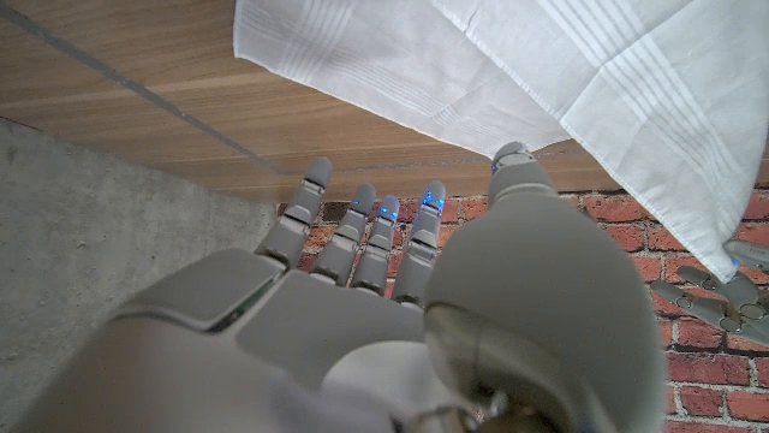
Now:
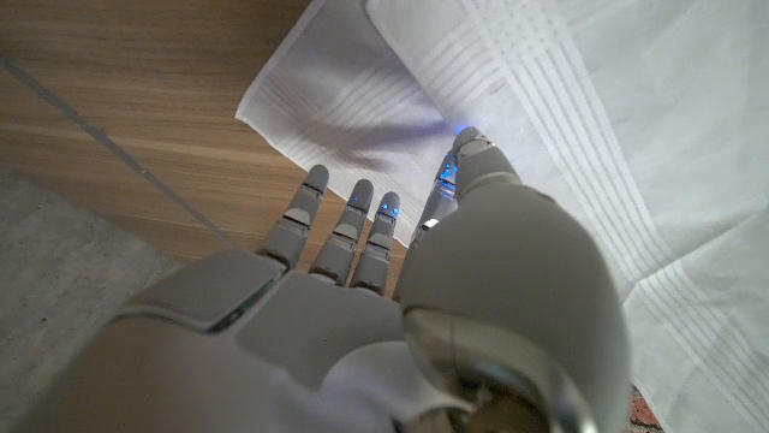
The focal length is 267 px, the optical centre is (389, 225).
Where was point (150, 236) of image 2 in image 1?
[199, 176]
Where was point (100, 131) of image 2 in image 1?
[138, 84]
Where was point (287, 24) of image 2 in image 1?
out of view
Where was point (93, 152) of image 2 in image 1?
[136, 106]
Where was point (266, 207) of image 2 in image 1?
[296, 123]
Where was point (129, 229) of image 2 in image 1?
[180, 174]
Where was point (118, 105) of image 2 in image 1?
[149, 52]
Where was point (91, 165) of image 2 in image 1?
[137, 120]
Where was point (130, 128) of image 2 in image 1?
[163, 73]
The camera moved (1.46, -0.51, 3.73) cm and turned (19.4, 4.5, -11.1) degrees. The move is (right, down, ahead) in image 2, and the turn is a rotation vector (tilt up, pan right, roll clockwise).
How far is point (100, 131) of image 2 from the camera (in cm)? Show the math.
Match in image 1: (138, 84)
Lens distortion: small, but non-square pixels can throw off triangulation
Estimated depth: about 24.0 cm
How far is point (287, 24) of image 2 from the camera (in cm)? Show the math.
Match in image 1: out of view, so can't triangulate
Estimated depth: about 13.7 cm
